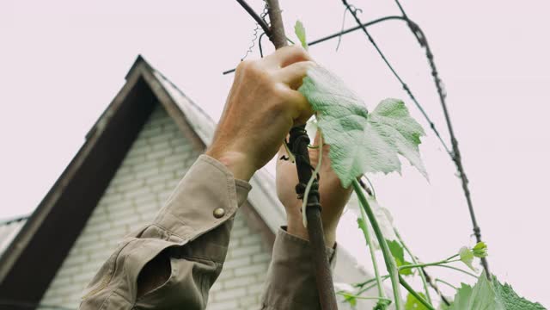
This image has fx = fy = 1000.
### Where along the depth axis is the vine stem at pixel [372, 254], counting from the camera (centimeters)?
~84.1 cm

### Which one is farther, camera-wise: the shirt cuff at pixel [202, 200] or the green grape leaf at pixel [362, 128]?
the shirt cuff

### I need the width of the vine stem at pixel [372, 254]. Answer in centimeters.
~0.3 cm

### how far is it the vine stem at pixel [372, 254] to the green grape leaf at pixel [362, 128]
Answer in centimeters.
~17.0 cm

